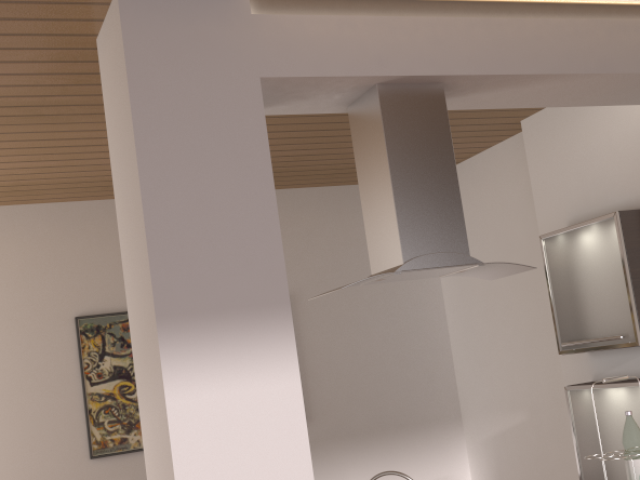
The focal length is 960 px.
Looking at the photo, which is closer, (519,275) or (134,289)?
(134,289)

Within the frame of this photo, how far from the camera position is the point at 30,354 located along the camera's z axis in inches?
210

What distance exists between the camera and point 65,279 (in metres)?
5.48

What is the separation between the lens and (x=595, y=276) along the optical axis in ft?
14.4

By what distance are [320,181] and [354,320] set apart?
35.8 inches

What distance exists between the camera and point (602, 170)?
14.8ft

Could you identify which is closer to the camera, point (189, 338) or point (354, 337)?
point (189, 338)

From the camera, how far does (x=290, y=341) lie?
2.79 metres

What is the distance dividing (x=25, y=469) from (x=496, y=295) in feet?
9.41

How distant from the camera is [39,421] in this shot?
529 cm

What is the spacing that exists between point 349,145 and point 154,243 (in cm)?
256

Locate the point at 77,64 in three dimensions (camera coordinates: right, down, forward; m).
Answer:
(-0.84, -0.61, 3.36)

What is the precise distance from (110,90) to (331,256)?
3.24 m

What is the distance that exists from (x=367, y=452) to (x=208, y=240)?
11.5 feet

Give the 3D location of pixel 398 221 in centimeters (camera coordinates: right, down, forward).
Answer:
(25, -6, 308)

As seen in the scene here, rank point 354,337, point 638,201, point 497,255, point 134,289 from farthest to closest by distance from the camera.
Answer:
point 354,337, point 497,255, point 638,201, point 134,289

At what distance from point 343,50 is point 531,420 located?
317 centimetres

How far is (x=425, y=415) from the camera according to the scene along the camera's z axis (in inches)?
242

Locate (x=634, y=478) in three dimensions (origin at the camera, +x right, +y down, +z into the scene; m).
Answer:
(1.15, 0.87, 3.48)

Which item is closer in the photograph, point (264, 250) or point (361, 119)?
point (264, 250)

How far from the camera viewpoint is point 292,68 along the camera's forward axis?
9.68ft

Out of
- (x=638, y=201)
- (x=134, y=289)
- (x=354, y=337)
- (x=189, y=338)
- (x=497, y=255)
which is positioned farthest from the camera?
(x=354, y=337)

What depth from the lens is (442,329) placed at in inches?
248
